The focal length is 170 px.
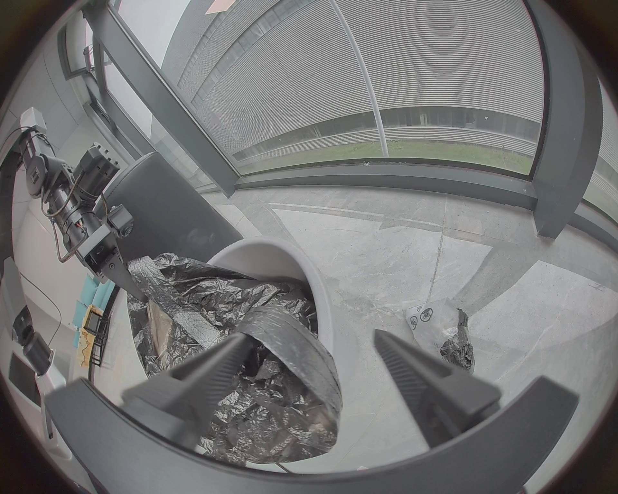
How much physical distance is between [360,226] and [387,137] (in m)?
0.28

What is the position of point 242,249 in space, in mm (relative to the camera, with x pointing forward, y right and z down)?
(225, -93, 3)

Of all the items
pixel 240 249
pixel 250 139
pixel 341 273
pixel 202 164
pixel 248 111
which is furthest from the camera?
pixel 202 164

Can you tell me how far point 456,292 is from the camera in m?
0.25

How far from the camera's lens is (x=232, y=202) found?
37.20 inches

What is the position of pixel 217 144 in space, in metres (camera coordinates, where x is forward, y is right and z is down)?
(0.831, -0.552, -0.622)

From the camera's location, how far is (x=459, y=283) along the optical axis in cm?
25.1

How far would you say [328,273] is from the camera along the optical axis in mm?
399

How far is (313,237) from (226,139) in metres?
0.77

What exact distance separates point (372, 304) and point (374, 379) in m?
0.14

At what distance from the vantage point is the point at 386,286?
0.32 meters

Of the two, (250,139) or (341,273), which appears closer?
(341,273)

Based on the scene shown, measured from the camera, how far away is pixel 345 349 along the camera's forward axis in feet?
0.92

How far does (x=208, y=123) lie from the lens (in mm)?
686

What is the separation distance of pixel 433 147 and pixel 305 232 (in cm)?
44.7

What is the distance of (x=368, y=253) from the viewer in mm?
379

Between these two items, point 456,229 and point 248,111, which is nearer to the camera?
point 456,229

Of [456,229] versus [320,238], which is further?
[320,238]

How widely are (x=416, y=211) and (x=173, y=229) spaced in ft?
1.94

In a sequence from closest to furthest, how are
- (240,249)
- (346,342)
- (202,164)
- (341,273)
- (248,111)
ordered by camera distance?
1. (240,249)
2. (346,342)
3. (341,273)
4. (248,111)
5. (202,164)

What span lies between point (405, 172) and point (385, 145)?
0.11 meters

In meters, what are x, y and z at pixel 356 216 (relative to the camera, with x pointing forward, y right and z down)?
(0.455, 0.134, -0.088)

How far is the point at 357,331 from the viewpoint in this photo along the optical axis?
0.30 metres
